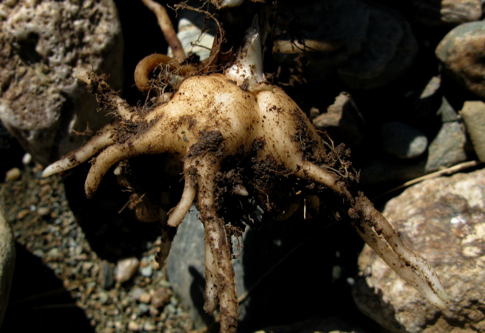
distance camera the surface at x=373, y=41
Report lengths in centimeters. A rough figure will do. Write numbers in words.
fifteen centimetres
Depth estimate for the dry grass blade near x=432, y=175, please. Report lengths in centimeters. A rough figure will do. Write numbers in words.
sixteen centimetres
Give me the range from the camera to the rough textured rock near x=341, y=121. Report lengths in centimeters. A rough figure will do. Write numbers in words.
fifteen centimetres
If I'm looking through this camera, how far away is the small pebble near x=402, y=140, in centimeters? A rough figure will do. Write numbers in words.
fifteen centimetres
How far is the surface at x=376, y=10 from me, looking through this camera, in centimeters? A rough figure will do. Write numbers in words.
sixteen centimetres
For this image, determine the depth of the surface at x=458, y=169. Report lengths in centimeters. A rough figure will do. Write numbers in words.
fifteen centimetres
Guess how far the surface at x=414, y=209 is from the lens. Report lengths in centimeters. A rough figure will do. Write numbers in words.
fifteen centimetres
